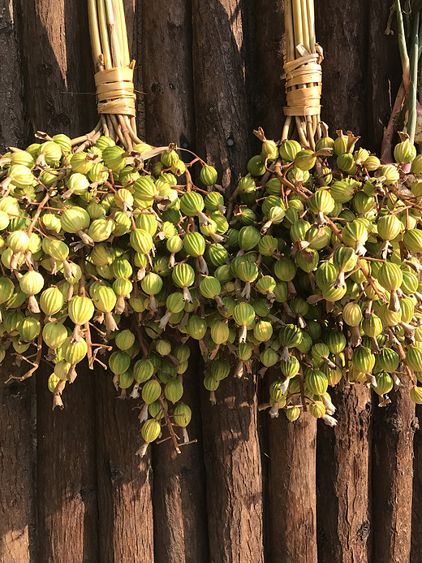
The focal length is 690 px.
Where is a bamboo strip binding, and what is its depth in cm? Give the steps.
Pixel: (303, 84)
Edges: (299, 115), (317, 45)
Size in pixels = √((317 - 299)² + (115 - 45)²) = 72 px
True size ≈ 5.5 cm
Distance from the camera = focal length × true size / size in pixels = 690 × 5.5 / 72 = 52.7 cm
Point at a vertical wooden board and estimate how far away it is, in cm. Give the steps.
Pixel: (232, 394)
Edges: (220, 4), (236, 560)
Size in pixels = √((236 - 220)² + (560 - 4)²) = 556 px
True size ≈ 48.3 cm
Distance from the camera = focal length × true size / size in pixels = 690 × 48.3 / 556 = 59.9 cm
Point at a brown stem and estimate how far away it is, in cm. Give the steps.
Pixel: (170, 425)
Edges: (159, 396), (178, 452)
Size in pixels = √((178 - 159)² + (452 - 396)²) = 59 px
True size ≈ 4.4 cm
Distance from the camera = focal length × true size / size in pixels = 690 × 4.4 / 59 = 51.5 cm
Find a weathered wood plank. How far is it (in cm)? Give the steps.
Pixel: (179, 130)
Edges: (163, 0), (183, 560)
Size in pixels = √((183 - 163)² + (560 - 0)²) = 560 px
True size ≈ 47.9 cm
Distance from the camera = focal length × true size / size in pixels = 690 × 47.9 / 560 = 59.0 cm
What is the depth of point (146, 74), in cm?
58.4
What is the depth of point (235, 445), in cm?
60.0
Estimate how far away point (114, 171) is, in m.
0.48
